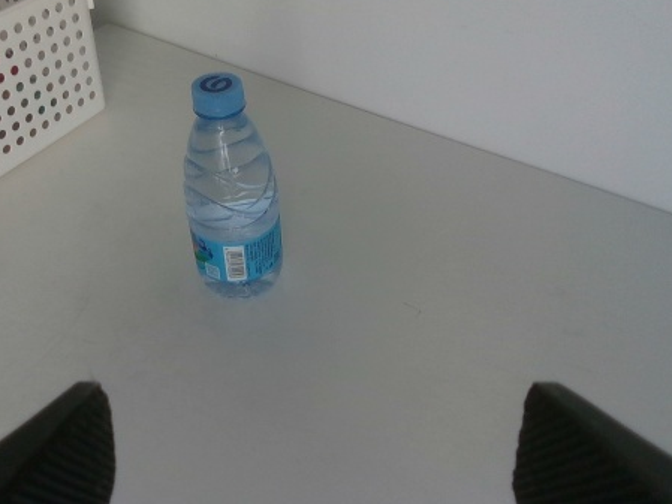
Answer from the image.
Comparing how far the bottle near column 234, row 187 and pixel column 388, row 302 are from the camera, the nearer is the bottle near column 234, row 187.
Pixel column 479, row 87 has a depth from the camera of sixty centimetres.
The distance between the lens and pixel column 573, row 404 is eleven centimetres.
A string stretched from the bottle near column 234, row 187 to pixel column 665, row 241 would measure thirty-four centimetres.
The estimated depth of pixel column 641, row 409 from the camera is forty-three centimetres.
